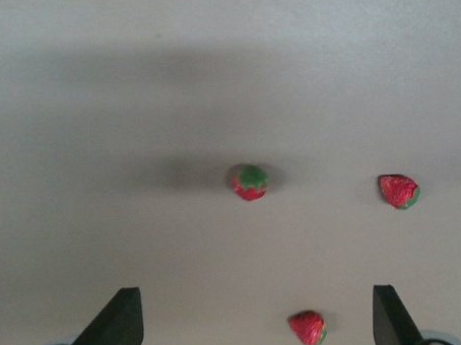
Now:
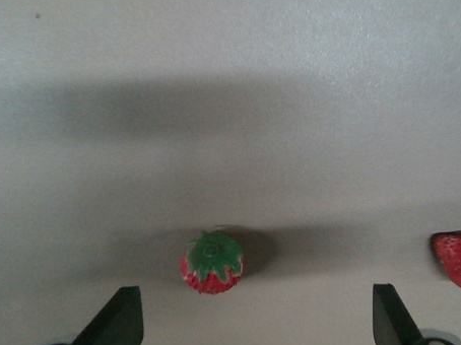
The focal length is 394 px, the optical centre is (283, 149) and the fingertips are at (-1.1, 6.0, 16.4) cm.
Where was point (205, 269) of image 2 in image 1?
[248, 184]
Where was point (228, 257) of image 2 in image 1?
[261, 178]
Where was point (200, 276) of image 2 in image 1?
[245, 188]
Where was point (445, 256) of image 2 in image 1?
[384, 187]
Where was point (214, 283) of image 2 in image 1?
[251, 193]
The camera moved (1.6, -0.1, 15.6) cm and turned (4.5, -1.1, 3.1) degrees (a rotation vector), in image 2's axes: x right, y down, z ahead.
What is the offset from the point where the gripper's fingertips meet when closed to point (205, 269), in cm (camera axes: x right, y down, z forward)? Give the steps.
Same point in image 1: (248, 184)
Lens distortion: small
With the camera's turn undone = (248, 184) rotated by (-4.5, 1.1, -3.1) degrees = (258, 217)
Disparity in x = 258 - 205 = 53 px
Pixels from centre = 258 - 283 = -25 px
Depth = (focal length * move right - pixels from centre * move ahead) / disparity = (394 * 1.6 - (-25) * 15.6) / 53 = (630.4 - (-390)) / 53 = 1020.4 / 53 = 19.3 cm
Right of the camera = (x - centre x) * depth / focal length = (205 - 283) * 19.3 / 394 = -3.8 cm
Down from the camera = (y - centre y) * depth / focal length = (269 - 149) * 19.3 / 394 = 5.9 cm
Offset = (right, down, depth) - fingertips = (-3.8, 5.9, 19.3) - (-1.1, 6.0, 16.4) = (-2.7, -0.1, 2.9) cm
Is that point where the fingertips would close? no
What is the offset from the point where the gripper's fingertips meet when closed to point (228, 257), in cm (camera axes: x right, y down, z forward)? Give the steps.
Same point in image 1: (261, 178)
Lens distortion: small
With the camera's turn undone = (261, 178) rotated by (-4.5, 1.1, -3.1) degrees = (271, 210)
Disparity in y = 210 - 257 = -47 px
Pixels from centre = 210 - 149 = 61 px
Depth = (focal length * move down - pixels from centre * move ahead) / disparity = (394 * (-0.1) - 61 * 15.6) / (-47) = (-39.4 - 951.6) / (-47) = -991 / (-47) = 21.1 cm
Right of the camera = (x - centre x) * depth / focal length = (228 - 283) * 21.1 / 394 = -2.9 cm
Down from the camera = (y - centre y) * depth / focal length = (257 - 149) * 21.1 / 394 = 5.8 cm
Offset = (right, down, depth) - fingertips = (-2.9, 5.8, 21.1) - (-1.1, 6.0, 16.4) = (-1.8, -0.2, 4.7) cm
Is that point where the fingertips would close? no
